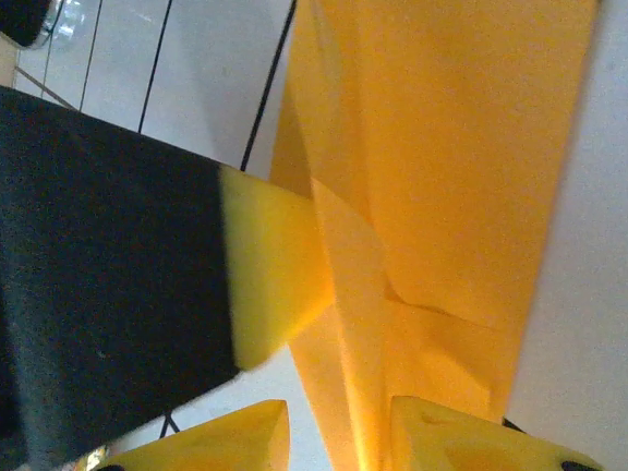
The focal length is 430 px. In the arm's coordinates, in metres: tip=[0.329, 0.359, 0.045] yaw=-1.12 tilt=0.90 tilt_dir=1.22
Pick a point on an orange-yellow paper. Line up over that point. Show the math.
Orange-yellow paper: at (426, 118)
Spot straight below the gripper: (409, 400)
Gap right in the picture ≈ 0.011 m
Gap up in the picture ≈ 0.076 m
Picture right, in the arm's axes = (cos(yaw), sin(yaw)) = (cos(-1.12), sin(-1.12)) = (0.436, -0.900)
Picture up, in the arm's axes = (-sin(yaw), cos(yaw)) = (0.900, 0.436)
Move = gap right * picture right + gap up * picture up = 0.011 * (0.436, -0.900) + 0.076 * (0.900, 0.436) = (0.073, 0.023) m
Goal = tip + move = (0.329, 0.359) + (0.073, 0.023) = (0.402, 0.382) m
Length of the move = sqrt(0.073^2 + 0.023^2) = 0.077 m
Lined up before the move (within 0.02 m)? 0.077 >= 0.02, so no
